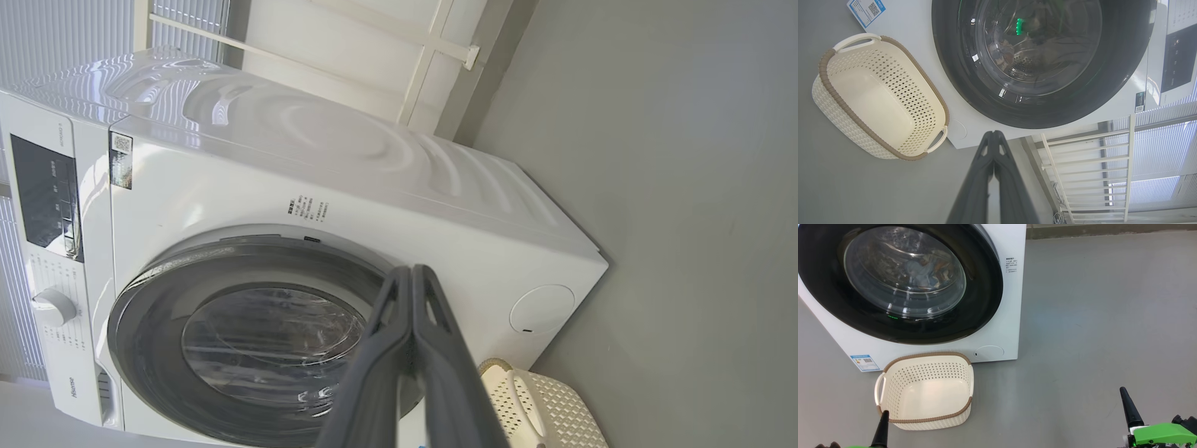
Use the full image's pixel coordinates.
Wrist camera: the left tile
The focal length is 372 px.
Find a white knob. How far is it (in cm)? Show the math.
Position in the image: (53, 306)
Endpoints: (42, 290), (63, 325)
Span in the image = sqrt((63 - 42)**2 + (325 - 290)**2) = 41 px
Real span ~ 5.6 cm
Depth = focal length * real span / span in the image = 372 * 5.6 / 41 = 50.8 cm
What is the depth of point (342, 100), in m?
1.26
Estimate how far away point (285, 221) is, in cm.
47.8
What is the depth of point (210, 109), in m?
0.54
